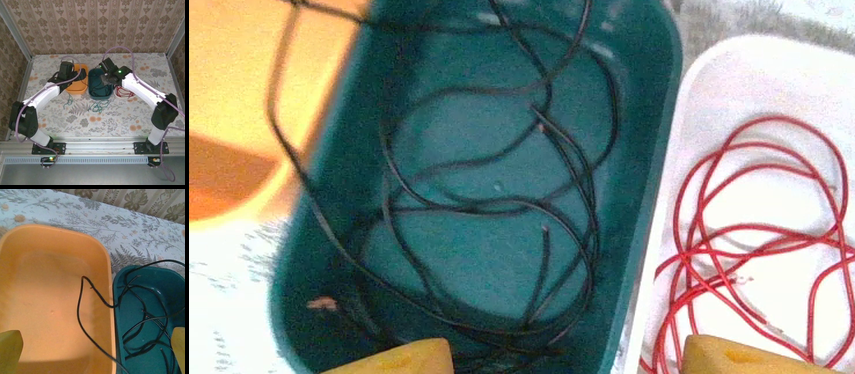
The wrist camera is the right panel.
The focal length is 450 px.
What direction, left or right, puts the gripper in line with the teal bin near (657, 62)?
Easy: right.
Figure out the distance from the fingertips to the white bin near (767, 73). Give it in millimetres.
About 238 mm from the white bin near (767, 73).
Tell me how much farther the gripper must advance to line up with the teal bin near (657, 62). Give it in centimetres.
19.2 cm forward.
